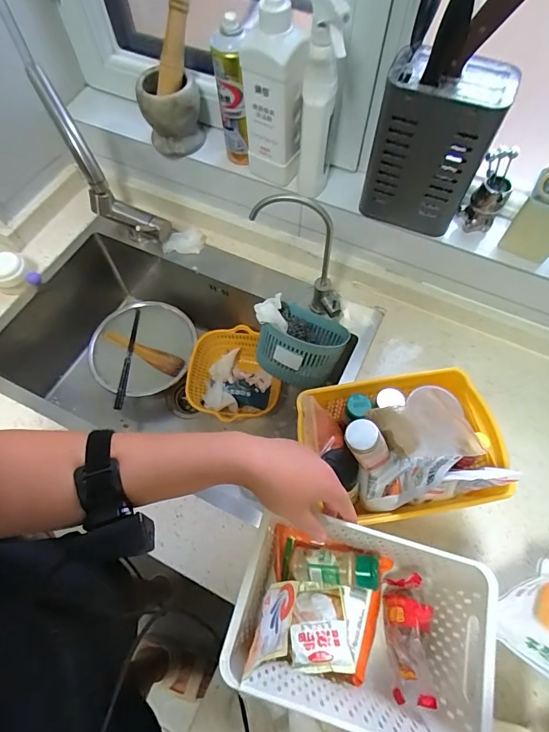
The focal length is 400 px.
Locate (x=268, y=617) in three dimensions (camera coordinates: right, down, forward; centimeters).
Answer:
(-0.7, 28.7, 45.3)

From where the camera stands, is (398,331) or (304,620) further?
(398,331)

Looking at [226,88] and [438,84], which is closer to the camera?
[438,84]

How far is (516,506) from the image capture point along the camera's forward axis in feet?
1.95

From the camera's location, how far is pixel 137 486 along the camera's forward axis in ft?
1.19

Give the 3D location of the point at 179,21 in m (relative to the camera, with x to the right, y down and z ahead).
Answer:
(-0.145, -0.522, 0.604)

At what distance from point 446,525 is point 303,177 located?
0.60m

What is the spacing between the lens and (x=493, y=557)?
0.56 metres

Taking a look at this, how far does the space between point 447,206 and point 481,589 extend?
19.87 inches

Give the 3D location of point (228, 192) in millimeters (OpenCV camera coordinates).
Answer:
(-88, -333, 764)

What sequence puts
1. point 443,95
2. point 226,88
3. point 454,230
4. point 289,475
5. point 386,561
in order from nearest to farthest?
point 289,475, point 443,95, point 386,561, point 226,88, point 454,230

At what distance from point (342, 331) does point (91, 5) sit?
2.262 ft

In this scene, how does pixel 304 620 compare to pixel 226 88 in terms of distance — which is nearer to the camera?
pixel 304 620

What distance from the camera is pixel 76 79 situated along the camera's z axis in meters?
0.78

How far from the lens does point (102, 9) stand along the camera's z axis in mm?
657

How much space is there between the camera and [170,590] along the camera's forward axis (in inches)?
43.39

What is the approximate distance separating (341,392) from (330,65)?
0.44 meters

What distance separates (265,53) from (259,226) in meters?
0.30

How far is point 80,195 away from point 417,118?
0.70m

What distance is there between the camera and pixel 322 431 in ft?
1.84

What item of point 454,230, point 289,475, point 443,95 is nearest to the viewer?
point 289,475

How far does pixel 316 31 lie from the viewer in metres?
0.51

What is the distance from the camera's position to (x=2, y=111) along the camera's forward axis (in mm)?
722
